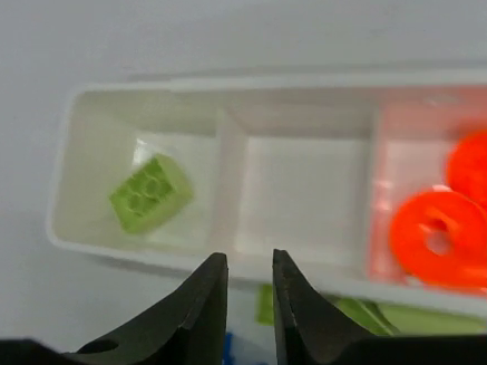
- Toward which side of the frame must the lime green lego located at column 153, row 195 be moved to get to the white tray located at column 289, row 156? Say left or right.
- right
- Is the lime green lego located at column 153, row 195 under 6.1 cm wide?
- yes
